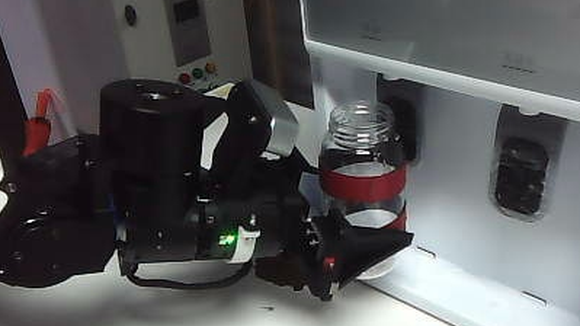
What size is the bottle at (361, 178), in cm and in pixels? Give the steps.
True size ≈ 8.7 cm
Endpoints: (361, 102), (361, 224)
Size in pixels = 224 − 102 = 122 px
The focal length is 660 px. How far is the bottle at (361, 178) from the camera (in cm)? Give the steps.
Depth = focal length × true size / size in pixels = 660 × 8.7 / 122 = 47.1 cm
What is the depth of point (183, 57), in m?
2.071
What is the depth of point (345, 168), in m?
0.458
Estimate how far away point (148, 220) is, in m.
0.419
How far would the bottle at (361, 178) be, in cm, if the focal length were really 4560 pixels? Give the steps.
Depth = focal length × true size / size in pixels = 4560 × 8.7 / 122 = 325.2 cm
